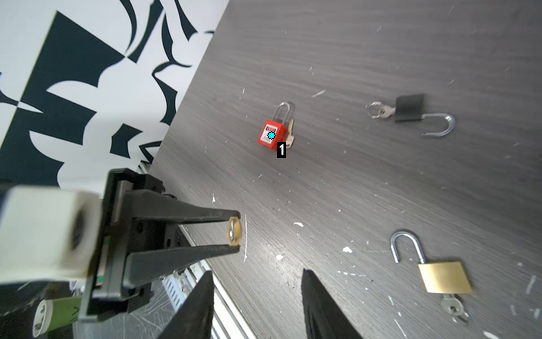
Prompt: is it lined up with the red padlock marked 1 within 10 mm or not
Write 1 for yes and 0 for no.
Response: 0

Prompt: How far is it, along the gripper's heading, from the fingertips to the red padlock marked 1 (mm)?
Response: 280 mm forward.

